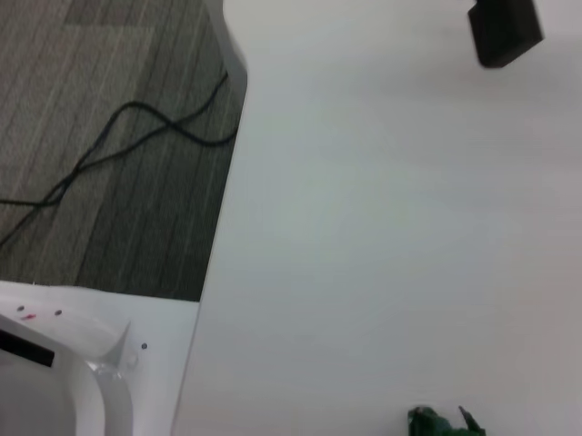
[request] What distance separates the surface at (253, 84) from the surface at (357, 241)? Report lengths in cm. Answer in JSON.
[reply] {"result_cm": 10.0}
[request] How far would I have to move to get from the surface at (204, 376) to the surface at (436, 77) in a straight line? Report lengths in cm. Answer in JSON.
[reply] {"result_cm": 17.5}
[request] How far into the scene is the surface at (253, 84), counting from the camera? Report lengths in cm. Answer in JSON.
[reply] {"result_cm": 27.8}
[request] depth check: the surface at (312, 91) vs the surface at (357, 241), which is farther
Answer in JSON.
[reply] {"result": "surface at (312, 91)"}
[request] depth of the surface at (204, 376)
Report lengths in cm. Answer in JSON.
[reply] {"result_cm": 21.9}
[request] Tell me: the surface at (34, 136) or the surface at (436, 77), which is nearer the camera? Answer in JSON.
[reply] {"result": "surface at (436, 77)"}
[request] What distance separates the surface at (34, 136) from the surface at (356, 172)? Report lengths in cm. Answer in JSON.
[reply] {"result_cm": 111.8}
